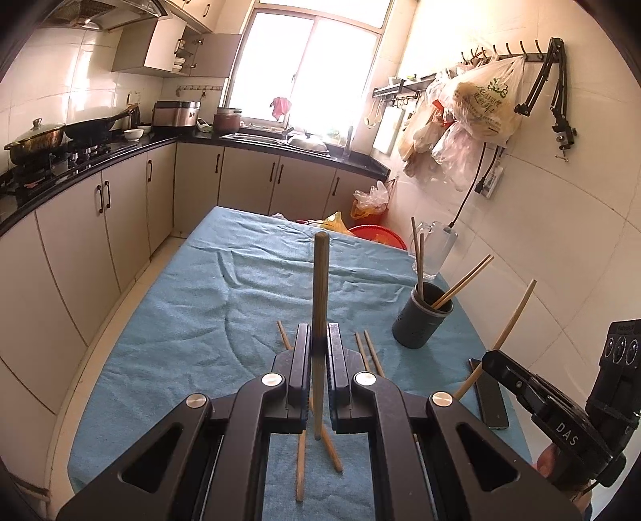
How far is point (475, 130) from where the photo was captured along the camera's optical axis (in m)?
0.558

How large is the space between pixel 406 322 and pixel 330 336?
333mm

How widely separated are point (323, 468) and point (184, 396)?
0.596 ft

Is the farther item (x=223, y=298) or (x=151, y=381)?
(x=223, y=298)

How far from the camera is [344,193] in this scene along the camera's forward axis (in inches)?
61.70

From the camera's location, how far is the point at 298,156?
142.6 centimetres

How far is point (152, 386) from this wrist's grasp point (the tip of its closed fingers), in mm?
248

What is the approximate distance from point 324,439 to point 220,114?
198.0 centimetres

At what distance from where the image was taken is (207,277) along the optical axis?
0.415 metres

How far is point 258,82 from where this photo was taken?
5.233ft

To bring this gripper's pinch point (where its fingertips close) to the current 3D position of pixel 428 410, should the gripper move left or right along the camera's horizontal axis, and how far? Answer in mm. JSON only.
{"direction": "right", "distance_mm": 36}

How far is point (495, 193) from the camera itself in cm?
61.8

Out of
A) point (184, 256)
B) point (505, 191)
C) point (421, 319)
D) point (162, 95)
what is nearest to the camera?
point (421, 319)

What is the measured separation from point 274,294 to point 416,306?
24.6 centimetres

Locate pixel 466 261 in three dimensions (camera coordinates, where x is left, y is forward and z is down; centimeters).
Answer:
(-50.3, 73.1, -2.0)

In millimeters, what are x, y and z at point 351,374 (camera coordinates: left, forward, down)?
(-12, 85, 40)

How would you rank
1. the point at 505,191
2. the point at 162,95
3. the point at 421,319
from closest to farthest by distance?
the point at 421,319, the point at 505,191, the point at 162,95

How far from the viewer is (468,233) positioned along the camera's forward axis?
2.421 ft

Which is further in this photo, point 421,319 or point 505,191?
point 505,191

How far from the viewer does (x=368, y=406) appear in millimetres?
71

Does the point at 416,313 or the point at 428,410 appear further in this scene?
the point at 416,313

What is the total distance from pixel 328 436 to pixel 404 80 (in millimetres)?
1635

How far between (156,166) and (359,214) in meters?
1.256

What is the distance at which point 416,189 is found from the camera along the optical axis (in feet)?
3.733

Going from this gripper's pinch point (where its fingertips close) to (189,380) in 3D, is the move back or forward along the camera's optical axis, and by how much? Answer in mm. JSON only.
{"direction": "forward", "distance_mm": 121}

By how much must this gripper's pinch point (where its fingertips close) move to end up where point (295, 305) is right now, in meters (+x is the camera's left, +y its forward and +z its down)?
(0.040, 0.295, 0.032)

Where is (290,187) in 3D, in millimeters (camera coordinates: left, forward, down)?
(185, 1531, -512)
